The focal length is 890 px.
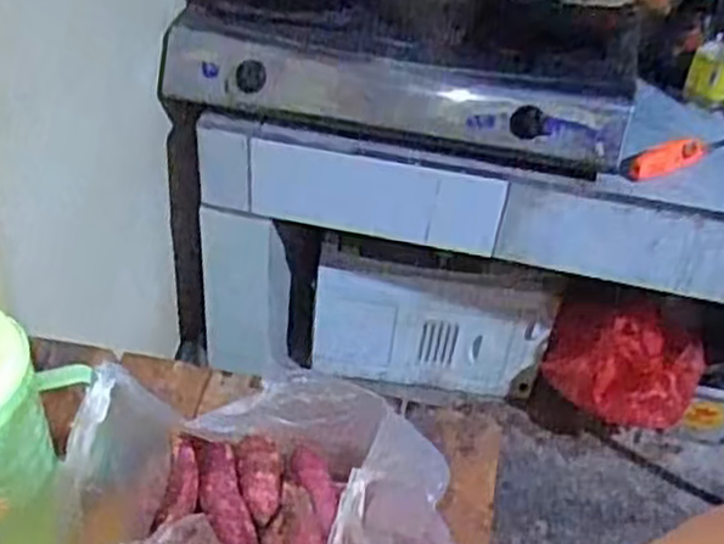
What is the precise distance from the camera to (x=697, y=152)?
1.476 meters

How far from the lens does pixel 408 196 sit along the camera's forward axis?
4.596 ft

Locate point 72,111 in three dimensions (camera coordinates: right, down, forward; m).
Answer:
(-0.442, -0.241, 1.380)

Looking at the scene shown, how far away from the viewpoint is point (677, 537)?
14.77 inches

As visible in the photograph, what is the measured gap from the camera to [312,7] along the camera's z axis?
4.409 feet

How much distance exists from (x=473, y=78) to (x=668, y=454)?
33.63 inches

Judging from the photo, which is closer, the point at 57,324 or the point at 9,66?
the point at 9,66

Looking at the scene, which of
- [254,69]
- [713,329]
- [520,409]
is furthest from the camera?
[520,409]

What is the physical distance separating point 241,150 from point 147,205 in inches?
7.57

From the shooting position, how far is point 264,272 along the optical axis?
1.569 meters

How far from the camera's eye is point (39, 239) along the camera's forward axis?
149.3 cm

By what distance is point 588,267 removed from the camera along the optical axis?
1438mm

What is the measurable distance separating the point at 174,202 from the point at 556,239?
608 mm

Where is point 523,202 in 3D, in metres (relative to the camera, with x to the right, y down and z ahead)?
(0.244, -0.101, 1.400)

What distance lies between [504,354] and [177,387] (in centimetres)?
108.4

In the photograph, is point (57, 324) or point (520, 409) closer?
point (57, 324)

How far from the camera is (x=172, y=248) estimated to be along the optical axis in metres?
1.538

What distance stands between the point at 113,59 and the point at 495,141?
0.571m

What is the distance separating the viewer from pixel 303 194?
56.16 inches

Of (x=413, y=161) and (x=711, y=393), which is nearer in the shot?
(x=413, y=161)

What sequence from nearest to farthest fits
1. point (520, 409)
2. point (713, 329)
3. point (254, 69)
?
point (254, 69) < point (713, 329) < point (520, 409)

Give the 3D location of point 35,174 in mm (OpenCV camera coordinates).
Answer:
(-517, -152, 1420)

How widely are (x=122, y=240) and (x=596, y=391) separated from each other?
905 millimetres
